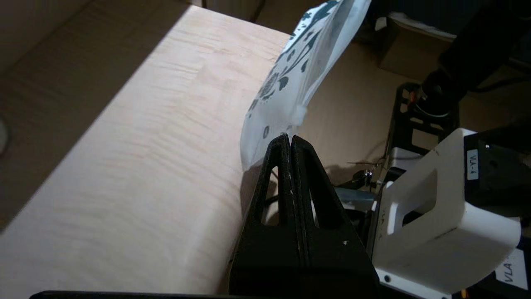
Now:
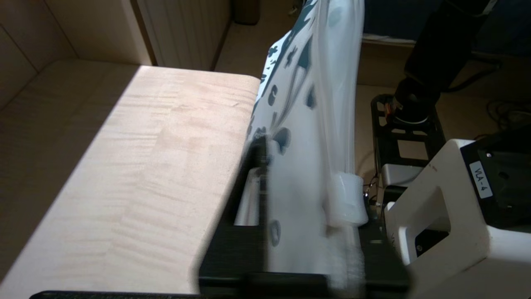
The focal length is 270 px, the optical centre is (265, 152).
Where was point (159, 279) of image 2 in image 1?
[184, 185]
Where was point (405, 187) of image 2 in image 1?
[405, 170]
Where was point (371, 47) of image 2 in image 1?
[413, 36]
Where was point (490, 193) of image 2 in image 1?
[476, 177]
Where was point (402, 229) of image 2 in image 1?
[394, 205]
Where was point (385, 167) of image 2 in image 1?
[394, 150]
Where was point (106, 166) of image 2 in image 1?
[151, 88]
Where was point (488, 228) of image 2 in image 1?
[465, 204]
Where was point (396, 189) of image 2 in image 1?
[398, 171]
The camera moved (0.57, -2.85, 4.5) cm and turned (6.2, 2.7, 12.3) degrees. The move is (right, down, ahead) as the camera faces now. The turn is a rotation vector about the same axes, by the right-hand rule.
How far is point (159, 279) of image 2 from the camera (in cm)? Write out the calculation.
In image 1: (184, 185)
Lens distortion: small
Corrected for the turn = (184, 185) rotated by (-6.2, -2.7, -12.3) degrees = (180, 234)
Disparity in y = 234 - 279 = -45 px
Pixels from centre = 234 - 152 = 82 px
Depth = (focal length · move down - pixels from centre · move ahead) / disparity = (270 · (-2.85) - 82 · 4.5) / (-45) = (-769.5 - 369) / (-45) = -1138.5 / (-45) = 25.3 cm
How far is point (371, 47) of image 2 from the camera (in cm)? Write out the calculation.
In image 1: (413, 36)
Lens distortion: small
Corrected for the turn = (413, 36) rotated by (-6.2, -2.7, -12.3) degrees = (368, 46)
Disparity in x = 368 - 371 = -3 px, too small to triangulate
Depth by eye ≈ 138.6 cm
